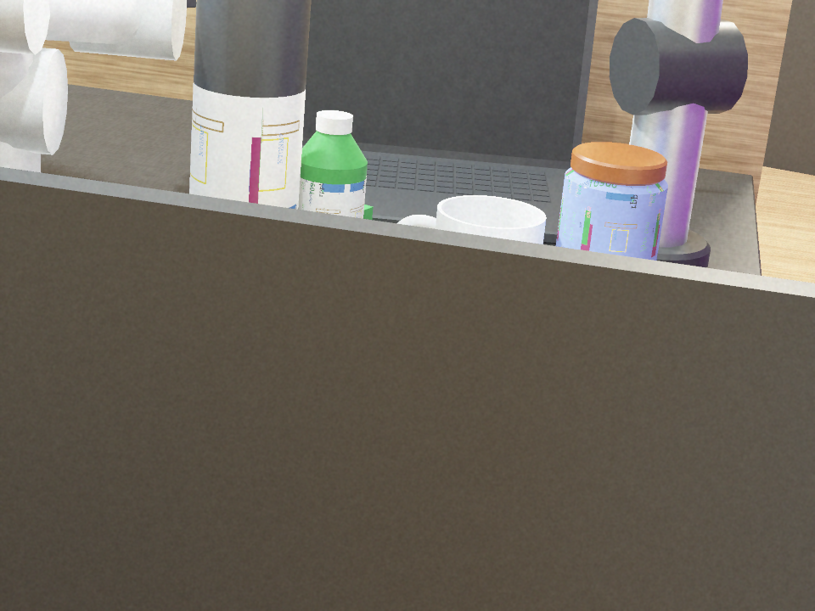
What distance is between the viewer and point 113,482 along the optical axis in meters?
0.749

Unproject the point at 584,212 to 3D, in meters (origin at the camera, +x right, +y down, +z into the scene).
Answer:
(0.133, -0.070, 1.113)

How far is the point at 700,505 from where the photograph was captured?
0.691 meters

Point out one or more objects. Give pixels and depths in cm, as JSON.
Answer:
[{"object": "laptop", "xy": [455, 96], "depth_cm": 154.7}]

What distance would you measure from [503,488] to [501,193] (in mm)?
773

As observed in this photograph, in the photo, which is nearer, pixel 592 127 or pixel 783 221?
pixel 592 127

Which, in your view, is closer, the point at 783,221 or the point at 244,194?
the point at 244,194

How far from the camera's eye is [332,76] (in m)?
1.544

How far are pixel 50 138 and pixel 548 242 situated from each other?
492 mm

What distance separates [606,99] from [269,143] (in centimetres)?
63.7

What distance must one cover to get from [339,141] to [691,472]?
602 millimetres

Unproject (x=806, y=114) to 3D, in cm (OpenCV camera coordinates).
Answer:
(119.7, -57.3, 446.4)

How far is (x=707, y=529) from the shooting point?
2.278ft

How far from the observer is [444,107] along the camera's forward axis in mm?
1550

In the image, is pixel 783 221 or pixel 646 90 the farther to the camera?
pixel 783 221

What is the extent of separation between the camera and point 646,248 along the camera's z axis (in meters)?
1.122

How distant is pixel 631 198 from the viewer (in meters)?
1.100

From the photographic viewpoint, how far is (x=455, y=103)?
5.082 feet
